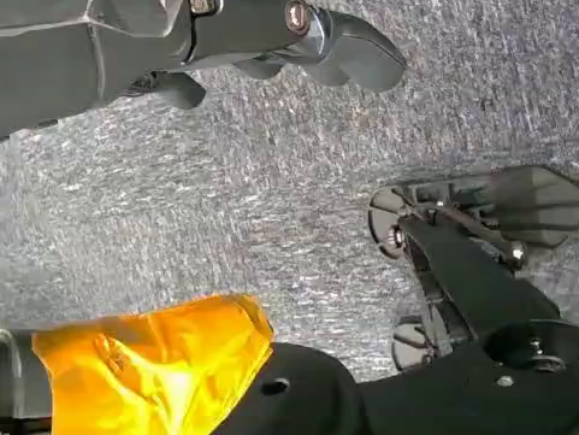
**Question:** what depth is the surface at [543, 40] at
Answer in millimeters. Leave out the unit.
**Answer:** 546

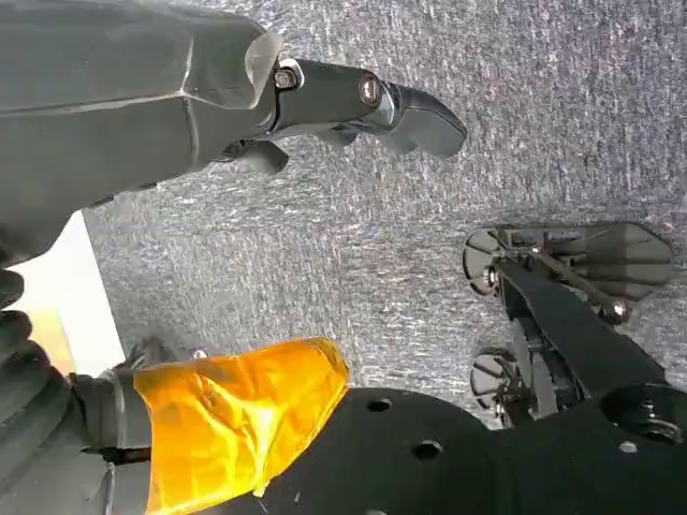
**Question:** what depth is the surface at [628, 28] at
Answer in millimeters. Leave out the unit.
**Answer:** 494

